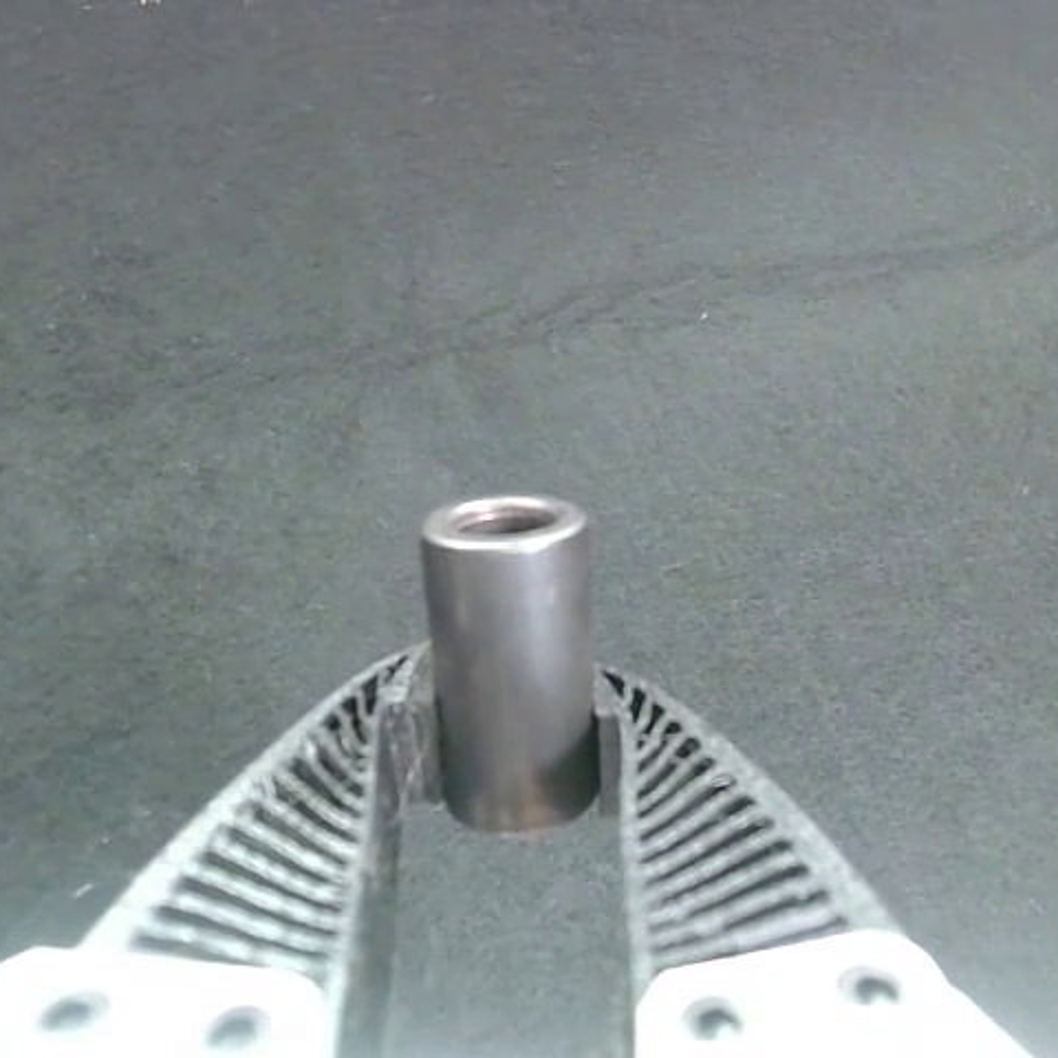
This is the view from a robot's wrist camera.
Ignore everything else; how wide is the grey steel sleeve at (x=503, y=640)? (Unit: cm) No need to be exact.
2 centimetres

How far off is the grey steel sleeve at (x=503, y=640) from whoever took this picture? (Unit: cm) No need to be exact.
11 centimetres

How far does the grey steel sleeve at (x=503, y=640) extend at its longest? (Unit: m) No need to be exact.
0.04 metres

